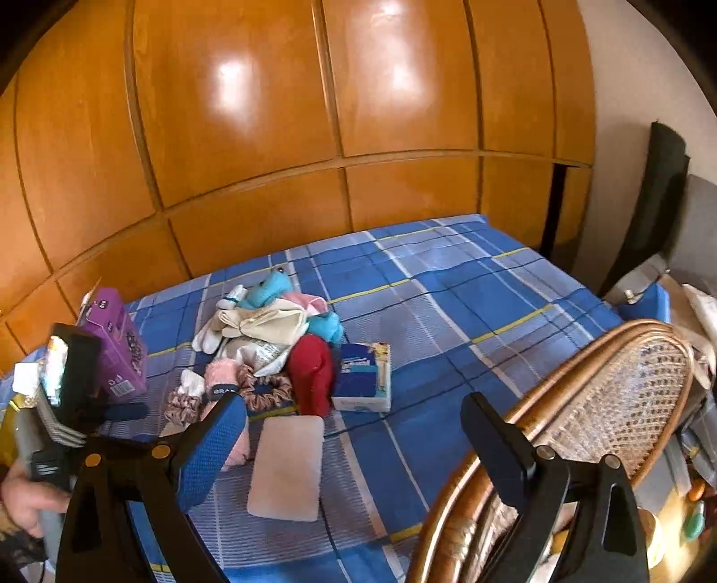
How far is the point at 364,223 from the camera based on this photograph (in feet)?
2.023

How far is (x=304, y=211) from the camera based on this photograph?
555 mm

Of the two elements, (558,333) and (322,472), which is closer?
(322,472)

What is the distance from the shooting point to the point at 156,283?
517 mm

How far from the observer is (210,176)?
0.443 m

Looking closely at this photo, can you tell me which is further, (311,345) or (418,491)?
(311,345)

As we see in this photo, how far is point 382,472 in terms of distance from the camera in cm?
20.3

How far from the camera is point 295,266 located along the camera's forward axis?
1.637ft

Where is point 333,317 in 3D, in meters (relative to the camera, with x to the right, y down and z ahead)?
(-0.021, 0.005, 0.309)

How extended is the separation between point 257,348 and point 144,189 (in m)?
0.442

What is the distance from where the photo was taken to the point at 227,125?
0.395 meters

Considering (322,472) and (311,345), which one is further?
(311,345)

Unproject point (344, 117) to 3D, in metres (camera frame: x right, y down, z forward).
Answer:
(-0.015, -0.397, 0.458)

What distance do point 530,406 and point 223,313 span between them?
316 mm

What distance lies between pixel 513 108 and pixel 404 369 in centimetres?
79.0

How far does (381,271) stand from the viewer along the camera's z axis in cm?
45.7

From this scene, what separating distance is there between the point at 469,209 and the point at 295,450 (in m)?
0.727

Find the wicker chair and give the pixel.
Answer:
(605, 395)
